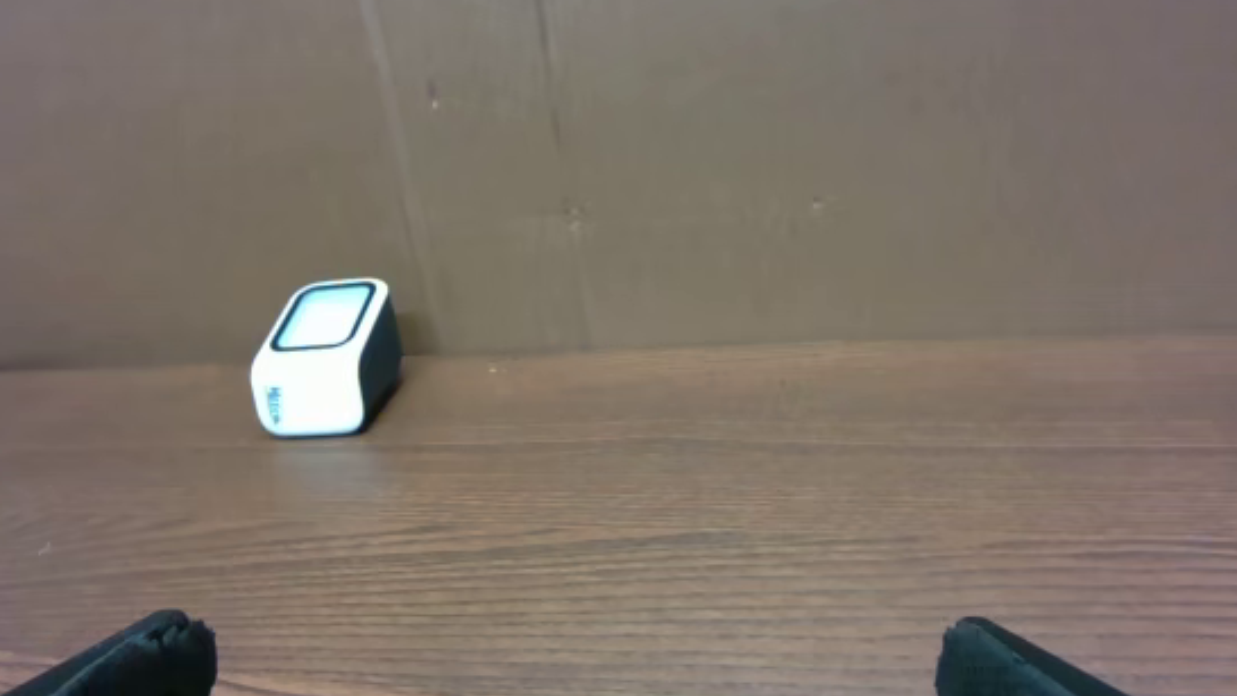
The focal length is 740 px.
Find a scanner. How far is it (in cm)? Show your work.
Position in the image: (325, 357)
Edges: (251, 362), (403, 355)
Size in pixels = sqrt((403 - 251)^2 + (362 - 355)^2) = 152 px
True size ≈ 12.1 cm
Depth = focal length * true size / size in pixels = 740 * 12.1 / 152 = 58.9 cm
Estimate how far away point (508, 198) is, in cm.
61.9
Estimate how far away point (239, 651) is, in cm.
36.8
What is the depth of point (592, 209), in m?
0.606
